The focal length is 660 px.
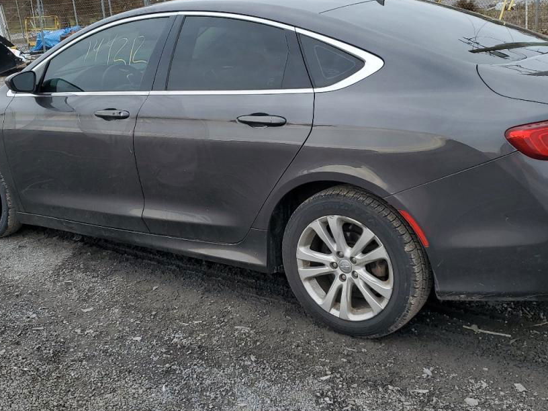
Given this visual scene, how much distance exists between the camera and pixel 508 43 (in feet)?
10.5

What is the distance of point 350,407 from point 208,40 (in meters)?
1.95

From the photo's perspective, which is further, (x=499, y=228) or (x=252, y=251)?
(x=252, y=251)

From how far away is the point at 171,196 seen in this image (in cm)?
352

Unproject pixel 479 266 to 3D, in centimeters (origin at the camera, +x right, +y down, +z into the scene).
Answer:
(84, 25, 268)

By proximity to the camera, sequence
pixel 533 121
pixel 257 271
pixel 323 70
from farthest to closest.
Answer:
pixel 257 271 → pixel 323 70 → pixel 533 121

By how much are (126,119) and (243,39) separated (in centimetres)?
82

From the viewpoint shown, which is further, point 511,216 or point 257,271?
point 257,271

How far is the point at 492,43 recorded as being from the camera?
10.3 feet

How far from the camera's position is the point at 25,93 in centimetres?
419

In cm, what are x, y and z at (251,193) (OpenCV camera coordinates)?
(-11, -6, 320)

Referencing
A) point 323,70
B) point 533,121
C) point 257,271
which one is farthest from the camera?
point 257,271

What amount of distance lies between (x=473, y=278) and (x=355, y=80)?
989 millimetres

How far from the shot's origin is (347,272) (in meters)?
3.00

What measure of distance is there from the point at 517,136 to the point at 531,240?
16.2 inches

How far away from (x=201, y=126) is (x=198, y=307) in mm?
975

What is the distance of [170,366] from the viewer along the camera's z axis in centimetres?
302

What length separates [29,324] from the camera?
3.48m

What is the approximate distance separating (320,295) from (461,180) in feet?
3.02

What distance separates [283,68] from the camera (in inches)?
122

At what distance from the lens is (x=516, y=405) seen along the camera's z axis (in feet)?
8.46

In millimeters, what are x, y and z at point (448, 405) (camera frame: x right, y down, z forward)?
(689, 785, 2621)
